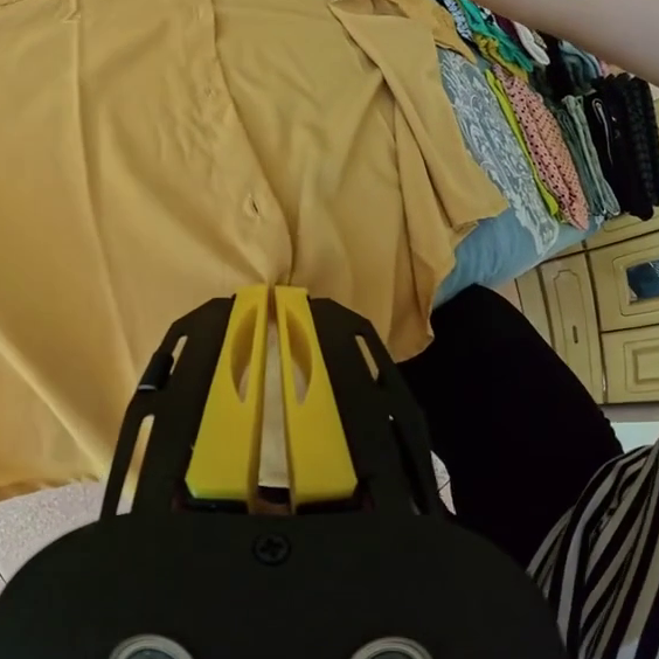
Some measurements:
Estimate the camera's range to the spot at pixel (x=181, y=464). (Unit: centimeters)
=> Somewhere near 6.4cm.
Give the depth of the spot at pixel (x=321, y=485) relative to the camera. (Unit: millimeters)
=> The depth is 66mm.
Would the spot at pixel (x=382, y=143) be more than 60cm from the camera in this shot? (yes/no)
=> No.
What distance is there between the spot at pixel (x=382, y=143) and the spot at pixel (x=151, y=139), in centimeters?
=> Just about 24.2cm.
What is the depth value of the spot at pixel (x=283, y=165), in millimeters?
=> 252mm from the camera.
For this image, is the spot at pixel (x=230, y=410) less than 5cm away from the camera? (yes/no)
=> No.
